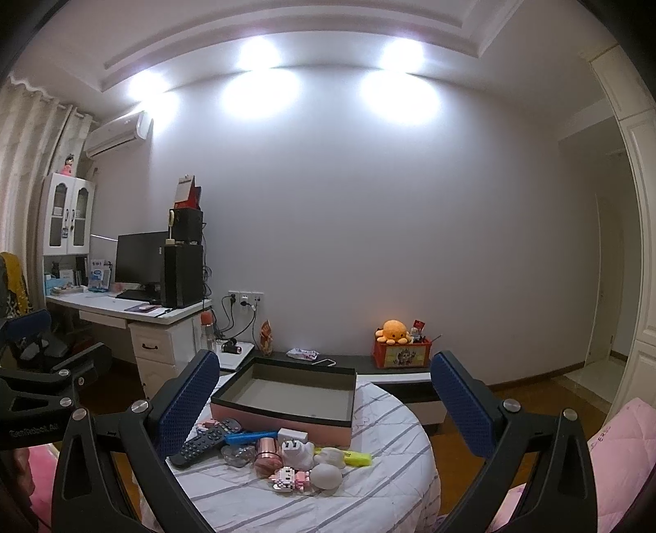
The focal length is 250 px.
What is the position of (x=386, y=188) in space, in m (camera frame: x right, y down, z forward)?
(0.410, -0.595, 1.523)

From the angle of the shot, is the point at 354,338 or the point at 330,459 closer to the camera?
the point at 330,459

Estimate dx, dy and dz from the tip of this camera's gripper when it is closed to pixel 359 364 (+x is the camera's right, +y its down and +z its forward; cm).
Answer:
(21.9, 47.1, 133.0)

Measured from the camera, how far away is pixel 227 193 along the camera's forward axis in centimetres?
153.8

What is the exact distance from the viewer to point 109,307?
1.108 m

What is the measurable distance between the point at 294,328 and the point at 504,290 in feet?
5.186

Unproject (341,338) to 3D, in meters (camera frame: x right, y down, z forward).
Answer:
(0.119, 0.377, 1.607)

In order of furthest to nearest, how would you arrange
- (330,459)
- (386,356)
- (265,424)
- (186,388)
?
(386,356) → (265,424) → (330,459) → (186,388)

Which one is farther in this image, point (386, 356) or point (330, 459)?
point (386, 356)

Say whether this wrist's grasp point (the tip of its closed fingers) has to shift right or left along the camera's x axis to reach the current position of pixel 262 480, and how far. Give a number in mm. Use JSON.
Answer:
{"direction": "left", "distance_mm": 93}

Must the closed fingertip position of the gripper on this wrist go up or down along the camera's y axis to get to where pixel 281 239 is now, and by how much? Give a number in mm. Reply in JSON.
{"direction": "up", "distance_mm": 293}

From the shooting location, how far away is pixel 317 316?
1.596 metres

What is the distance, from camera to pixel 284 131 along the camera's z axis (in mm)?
1499

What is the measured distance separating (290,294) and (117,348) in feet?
5.843

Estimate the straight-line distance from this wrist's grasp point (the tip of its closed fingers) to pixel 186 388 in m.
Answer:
0.072

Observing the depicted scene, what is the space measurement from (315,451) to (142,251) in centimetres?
170.7

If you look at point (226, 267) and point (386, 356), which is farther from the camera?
point (226, 267)

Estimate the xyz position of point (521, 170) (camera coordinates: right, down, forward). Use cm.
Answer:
(165.8, -92.4, 147.7)

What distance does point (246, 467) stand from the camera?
31.1 centimetres

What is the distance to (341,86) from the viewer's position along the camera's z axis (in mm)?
1460

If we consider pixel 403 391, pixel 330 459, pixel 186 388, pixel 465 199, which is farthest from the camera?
pixel 465 199

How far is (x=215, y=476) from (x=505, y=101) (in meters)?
2.924

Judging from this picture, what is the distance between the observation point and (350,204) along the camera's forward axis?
1.535m

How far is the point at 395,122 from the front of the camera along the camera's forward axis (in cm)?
148.0

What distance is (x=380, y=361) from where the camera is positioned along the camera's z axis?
1.413 metres

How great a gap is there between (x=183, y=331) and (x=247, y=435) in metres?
1.065

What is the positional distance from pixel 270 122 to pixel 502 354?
97.93 inches
